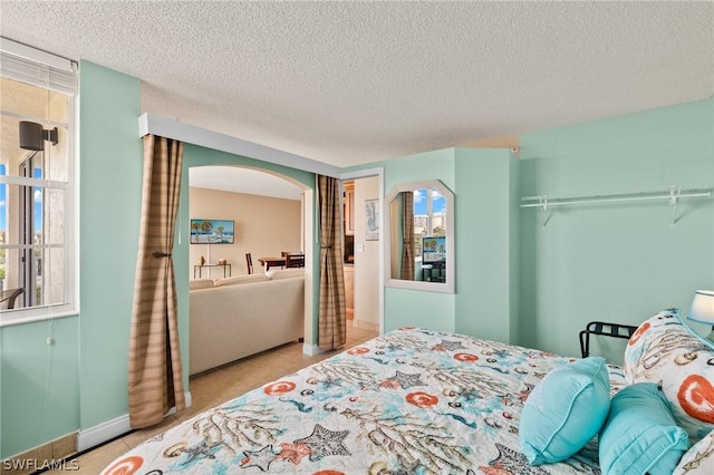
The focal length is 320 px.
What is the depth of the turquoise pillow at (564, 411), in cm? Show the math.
Edges: (564, 363), (564, 460)
True size ≈ 31.5 cm
Size in pixels = 460 - 363 = 97 px
Distance from the camera = focal length * true size / size in pixels = 320 * 31.5 / 97 = 103.9 cm
